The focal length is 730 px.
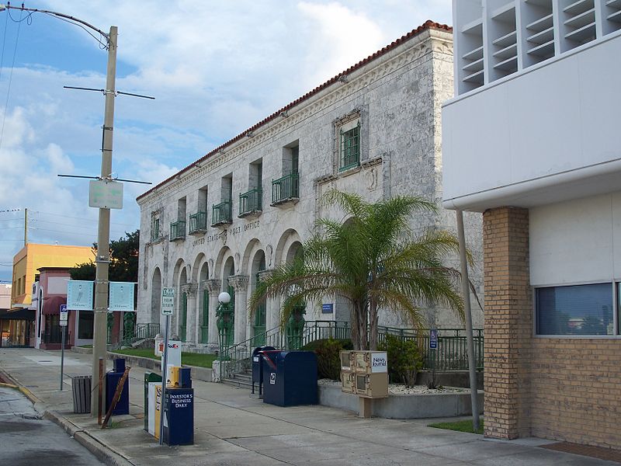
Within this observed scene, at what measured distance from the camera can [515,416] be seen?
1163 cm

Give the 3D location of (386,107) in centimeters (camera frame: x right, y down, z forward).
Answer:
(205, -340, 1989)

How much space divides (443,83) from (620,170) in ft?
30.1

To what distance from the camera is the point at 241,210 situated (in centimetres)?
2847

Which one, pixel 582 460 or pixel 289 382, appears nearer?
pixel 582 460

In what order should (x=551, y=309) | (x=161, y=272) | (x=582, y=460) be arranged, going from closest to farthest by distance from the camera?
(x=582, y=460)
(x=551, y=309)
(x=161, y=272)

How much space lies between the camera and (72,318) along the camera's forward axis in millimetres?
52375

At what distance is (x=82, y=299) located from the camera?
16.4 meters

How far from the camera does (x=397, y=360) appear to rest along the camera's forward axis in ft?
54.3

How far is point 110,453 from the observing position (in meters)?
11.0

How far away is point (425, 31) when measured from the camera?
59.6 ft

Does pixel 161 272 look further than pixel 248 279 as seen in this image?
Yes

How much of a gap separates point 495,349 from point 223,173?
2084cm

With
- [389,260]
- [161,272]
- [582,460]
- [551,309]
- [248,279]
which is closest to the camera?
[582,460]

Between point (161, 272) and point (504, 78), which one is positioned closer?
point (504, 78)

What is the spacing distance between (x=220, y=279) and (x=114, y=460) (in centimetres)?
2078

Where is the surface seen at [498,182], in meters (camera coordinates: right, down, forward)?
(2.89, -0.77, 11.28)

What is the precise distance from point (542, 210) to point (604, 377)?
2.79 meters

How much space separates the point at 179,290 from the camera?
3594 centimetres

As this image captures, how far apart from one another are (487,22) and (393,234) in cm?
529

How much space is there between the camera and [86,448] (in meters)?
12.1

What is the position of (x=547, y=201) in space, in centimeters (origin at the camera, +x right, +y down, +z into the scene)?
(371, -49, 1148)

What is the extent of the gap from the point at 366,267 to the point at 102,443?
659 cm
